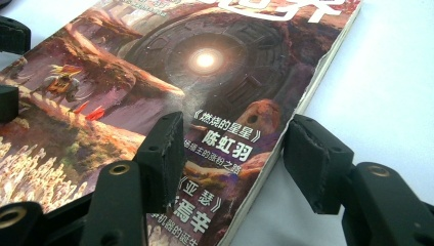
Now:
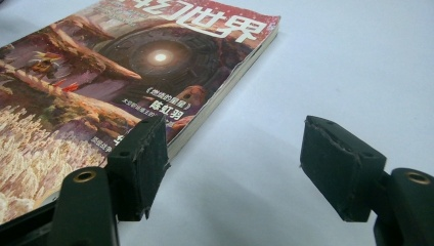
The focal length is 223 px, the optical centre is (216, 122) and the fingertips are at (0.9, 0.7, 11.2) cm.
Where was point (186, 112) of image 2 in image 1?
[256, 146]
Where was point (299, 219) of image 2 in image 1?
out of view
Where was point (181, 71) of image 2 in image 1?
[238, 79]
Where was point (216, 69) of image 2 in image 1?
[289, 69]
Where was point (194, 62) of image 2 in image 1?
[254, 63]
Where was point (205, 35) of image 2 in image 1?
[261, 20]
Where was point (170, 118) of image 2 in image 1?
[233, 158]
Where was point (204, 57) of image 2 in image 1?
[266, 54]
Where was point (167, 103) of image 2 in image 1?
[225, 133]
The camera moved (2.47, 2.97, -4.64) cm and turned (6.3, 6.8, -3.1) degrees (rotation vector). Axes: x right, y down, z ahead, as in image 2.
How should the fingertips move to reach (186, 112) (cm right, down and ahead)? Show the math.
In image 1: (256, 146)
Lens distortion: small
With the camera's turn undone = (256, 146) rotated by (-6.3, -6.8, 3.1) degrees = (228, 172)
Shift in y = 172 - 112 = 60 px
Pixels from centre = 172 - 122 = 50 px
Depth = (focal length × move down - pixels from centre × move ahead) / shift = (223 × 2.97 - 50 × (-4.64)) / 60 = (662.31 - (-232)) / 60 = 894.31 / 60 = 14.9 cm
Right of the camera = (x - centre x) × depth / focal length = (186 - 216) × 14.9 / 223 = -2.0 cm
Down from the camera = (y - centre y) × depth / focal length = (112 - 122) × 14.9 / 223 = -0.7 cm
From the fingertips = (right, down, depth) - fingertips = (-2.0, -0.7, 14.9) - (0.9, 0.7, 11.2) = (-2.9, -1.4, 3.7) cm
Would the fingertips close on that exact spot? no
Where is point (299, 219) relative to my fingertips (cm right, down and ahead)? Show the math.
In image 1: out of view, so can't triangulate
Depth ≈ 11.7 cm
Right of the camera = (x - centre x) × depth / focal length = (299 - 216) × 11.7 / 223 = 4.4 cm
Down from the camera = (y - centre y) × depth / focal length = (219 - 122) × 11.7 / 223 = 5.1 cm
From the fingertips = (right, down, depth) - fingertips = (4.4, 5.1, 11.7) - (0.9, 0.7, 11.2) = (3.5, 4.4, 0.5) cm
Would the fingertips close on that exact spot? no
